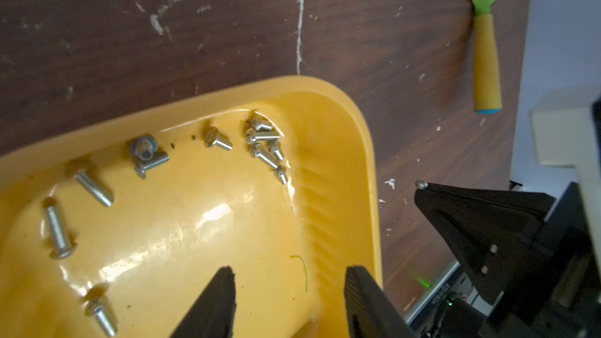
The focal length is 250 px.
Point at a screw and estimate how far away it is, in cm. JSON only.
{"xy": [64, 246], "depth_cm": 11.6}
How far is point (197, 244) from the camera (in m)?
0.154
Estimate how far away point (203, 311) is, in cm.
7.0
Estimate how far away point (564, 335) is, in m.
0.110
